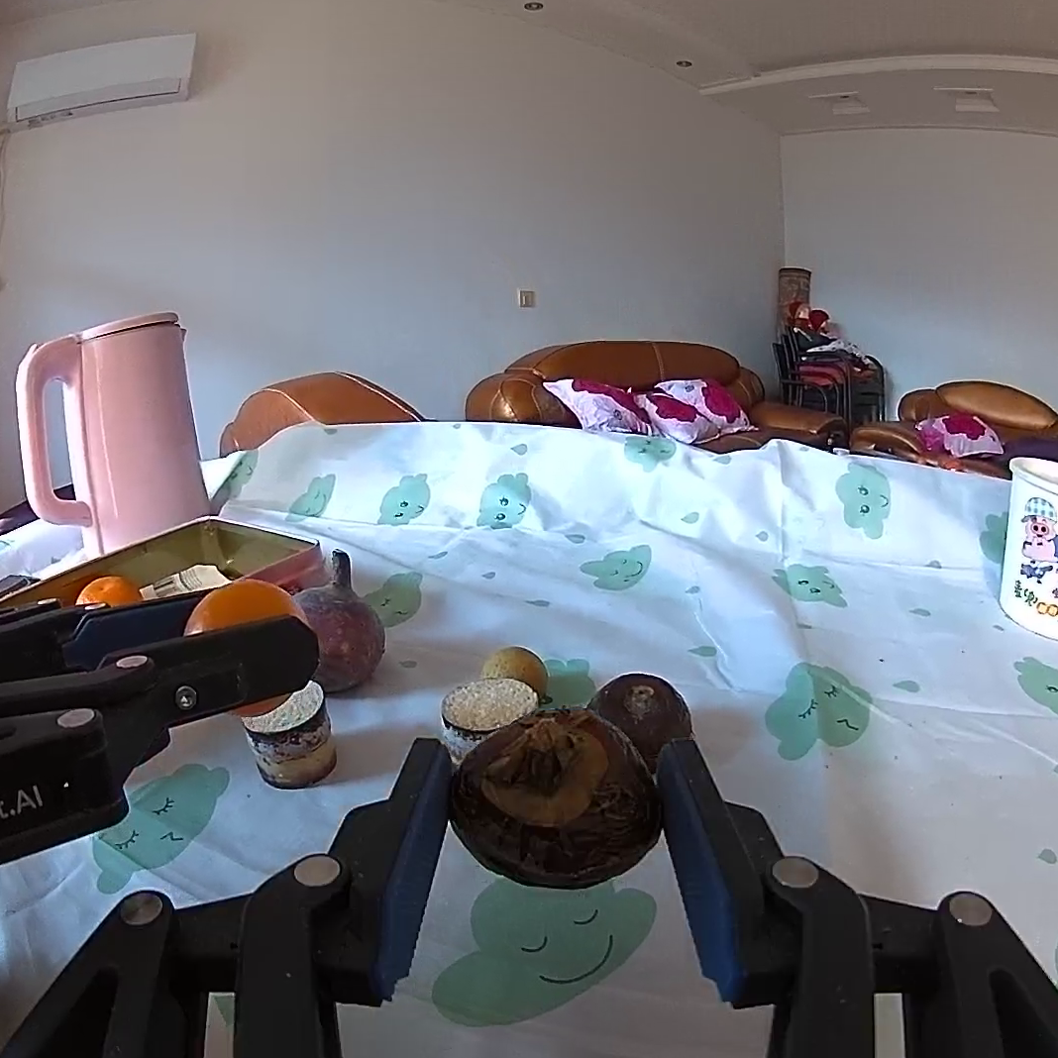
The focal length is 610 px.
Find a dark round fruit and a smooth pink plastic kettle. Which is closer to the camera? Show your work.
Dark round fruit: at (556, 798), depth ≈ 10.6 cm
Smooth pink plastic kettle: at (122, 373), depth ≈ 40.4 cm
Depths: 10.6 < 40.4
Closer to the camera: dark round fruit
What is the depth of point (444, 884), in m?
0.17
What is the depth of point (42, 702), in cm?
7.8
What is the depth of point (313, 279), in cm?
221.3
